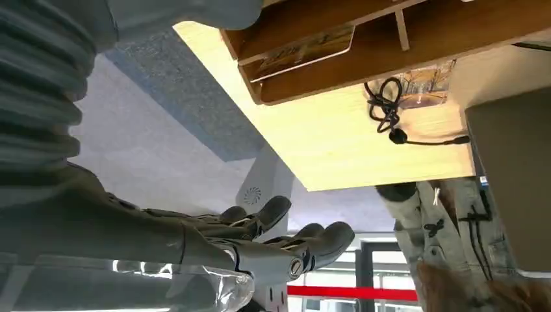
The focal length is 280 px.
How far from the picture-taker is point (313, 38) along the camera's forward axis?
16.0 cm

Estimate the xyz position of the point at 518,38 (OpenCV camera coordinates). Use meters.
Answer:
(0.112, -0.056, 0.129)

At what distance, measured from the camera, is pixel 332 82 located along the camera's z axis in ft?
0.547

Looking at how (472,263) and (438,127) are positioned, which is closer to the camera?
(438,127)

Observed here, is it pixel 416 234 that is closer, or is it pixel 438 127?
pixel 438 127

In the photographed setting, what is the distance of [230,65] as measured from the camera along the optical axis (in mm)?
334

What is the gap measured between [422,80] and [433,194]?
391mm

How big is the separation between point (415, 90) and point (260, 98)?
0.219 meters

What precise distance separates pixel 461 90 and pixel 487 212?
36.4cm

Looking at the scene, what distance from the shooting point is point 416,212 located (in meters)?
0.640

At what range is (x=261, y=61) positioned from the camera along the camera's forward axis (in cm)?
18.9

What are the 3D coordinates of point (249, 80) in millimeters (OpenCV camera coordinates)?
(-18, -51, 184)

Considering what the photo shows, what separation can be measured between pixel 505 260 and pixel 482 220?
3.14 inches

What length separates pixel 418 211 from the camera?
2.101 ft

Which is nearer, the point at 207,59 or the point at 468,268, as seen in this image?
the point at 207,59

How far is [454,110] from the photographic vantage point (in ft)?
1.117

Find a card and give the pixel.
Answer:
[305,49]

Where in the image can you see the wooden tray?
(455, 33)

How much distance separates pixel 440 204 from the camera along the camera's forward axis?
1.980 feet
